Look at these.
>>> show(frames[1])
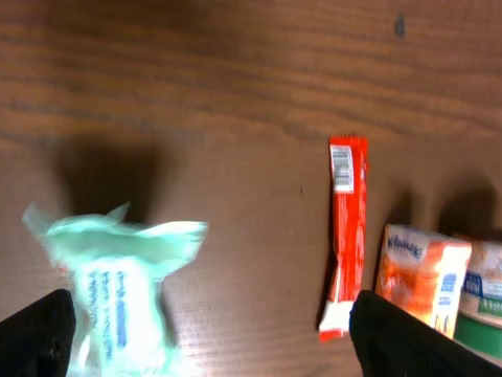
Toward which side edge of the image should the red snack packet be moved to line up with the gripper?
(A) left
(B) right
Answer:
A
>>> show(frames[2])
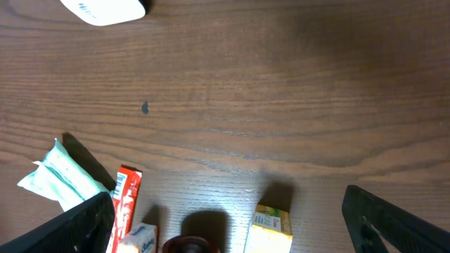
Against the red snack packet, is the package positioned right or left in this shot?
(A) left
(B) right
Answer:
B
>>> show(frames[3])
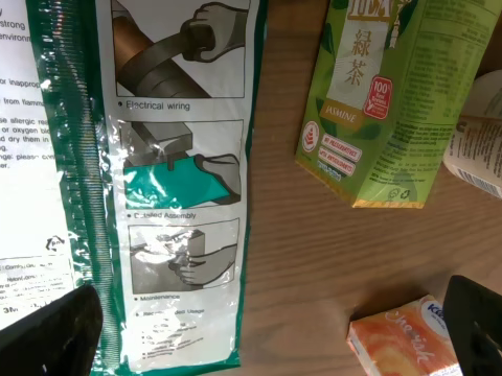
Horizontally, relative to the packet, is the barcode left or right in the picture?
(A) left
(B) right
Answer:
B
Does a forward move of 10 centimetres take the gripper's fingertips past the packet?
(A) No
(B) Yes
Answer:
B
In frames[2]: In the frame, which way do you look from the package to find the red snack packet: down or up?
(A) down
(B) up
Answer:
B
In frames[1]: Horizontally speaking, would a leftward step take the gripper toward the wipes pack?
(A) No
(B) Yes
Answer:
B
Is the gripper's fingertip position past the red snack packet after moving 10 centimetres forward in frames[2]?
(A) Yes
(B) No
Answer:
B
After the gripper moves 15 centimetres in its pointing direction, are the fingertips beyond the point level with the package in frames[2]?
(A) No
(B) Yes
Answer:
B
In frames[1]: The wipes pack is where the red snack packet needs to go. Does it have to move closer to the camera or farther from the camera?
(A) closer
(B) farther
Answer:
A
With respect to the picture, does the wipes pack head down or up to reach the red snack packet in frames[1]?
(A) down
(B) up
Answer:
B
